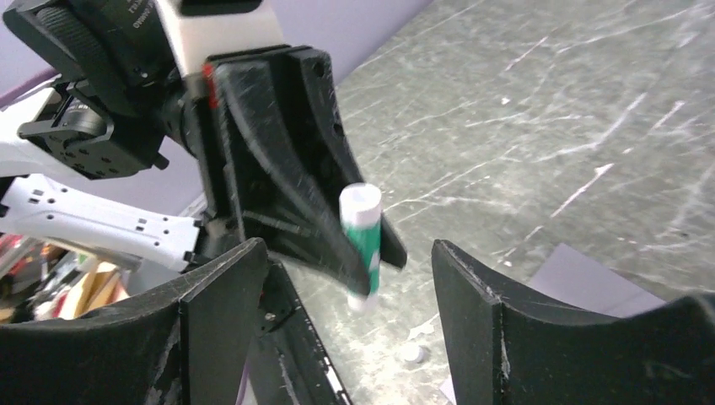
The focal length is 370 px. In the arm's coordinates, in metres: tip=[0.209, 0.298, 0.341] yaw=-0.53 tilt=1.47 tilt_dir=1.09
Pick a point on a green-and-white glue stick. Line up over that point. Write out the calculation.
Green-and-white glue stick: pixel (361, 196)
Spot straight below the gripper: (497, 368)
Gap right in the picture ≈ 0.000 m
Gap up in the picture ≈ 0.030 m
Picture right, in the arm's axes = (cos(yaw), sin(yaw)) = (cos(-0.53), sin(-0.53)) = (0.863, -0.506)
Picture up, in the arm's axes = (-sin(yaw), cos(yaw)) = (0.506, 0.863)
Move = gap right × picture right + gap up × picture up = 0.000 × (0.863, -0.506) + 0.030 × (0.506, 0.863) = (0.015, 0.026) m
Goal = tip + move = (0.209, 0.298) + (0.015, 0.026) = (0.224, 0.324) m
Length of the move = √(0.015² + 0.026²) = 0.030 m
Lined up before moving (within 0.02 m)? 0.030 ≥ 0.02, so no
